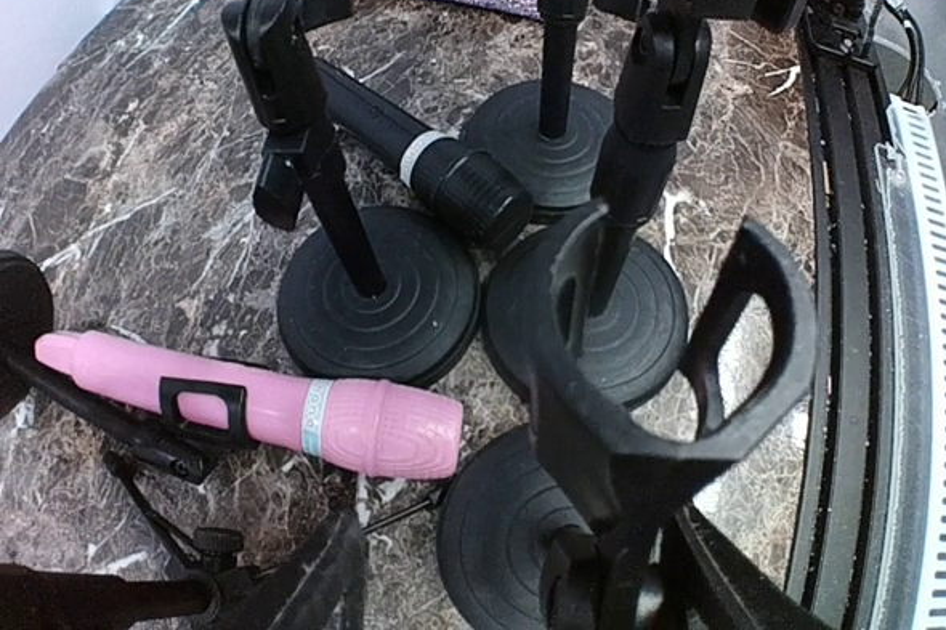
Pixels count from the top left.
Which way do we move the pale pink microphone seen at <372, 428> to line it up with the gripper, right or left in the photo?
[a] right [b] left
a
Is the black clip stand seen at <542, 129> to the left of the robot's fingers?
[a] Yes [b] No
b
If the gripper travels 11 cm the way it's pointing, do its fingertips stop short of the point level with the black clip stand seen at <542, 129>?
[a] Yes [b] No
a
